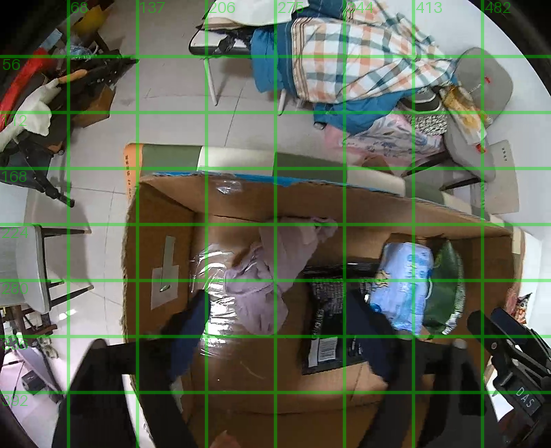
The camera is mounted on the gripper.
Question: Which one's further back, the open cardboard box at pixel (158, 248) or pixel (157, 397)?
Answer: the open cardboard box at pixel (158, 248)

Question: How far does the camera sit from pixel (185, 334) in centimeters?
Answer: 7.4 centimetres

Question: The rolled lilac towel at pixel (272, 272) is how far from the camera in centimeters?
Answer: 15.9 centimetres

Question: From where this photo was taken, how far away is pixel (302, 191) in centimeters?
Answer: 11.1 centimetres

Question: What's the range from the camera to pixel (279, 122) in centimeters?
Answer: 96.0 centimetres

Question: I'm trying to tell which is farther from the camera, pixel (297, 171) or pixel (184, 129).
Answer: pixel (184, 129)

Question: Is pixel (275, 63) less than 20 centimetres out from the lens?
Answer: no

